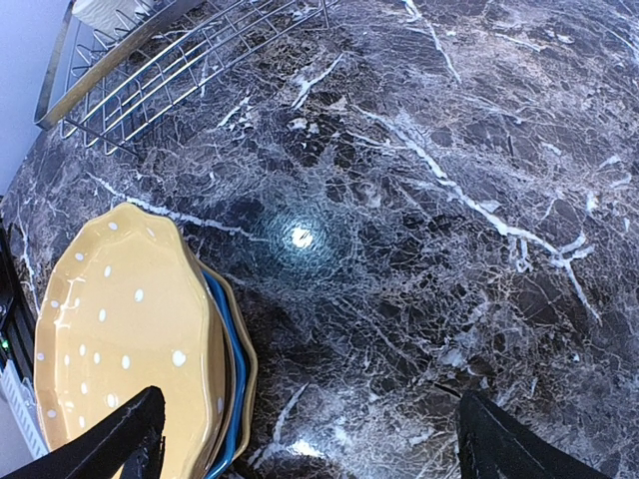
Query: If you push the cream bird plate at (130, 321) toward the centre of the photo, on which side of it are you, right or left?
Result: left
Query: If each half of the frame held a separate inventory, which half's inventory, right or left, would be missing the cream bird plate at (130, 321)?
Result: right
